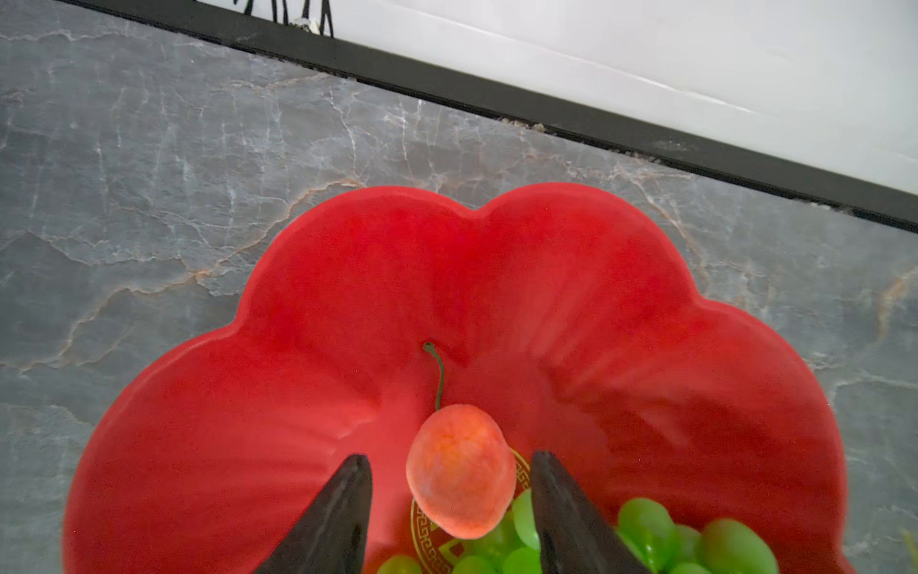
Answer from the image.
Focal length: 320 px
The arm brings its fingertips to the grapes at column 646, row 526 by translating the gripper 7.1 cm to the right, 3.6 cm down and 0.4 cm forward.
The arm brings its fingertips to the bowl at column 348, row 278 by translating the gripper 3.6 cm to the left, 3.5 cm up and 4.8 cm forward.
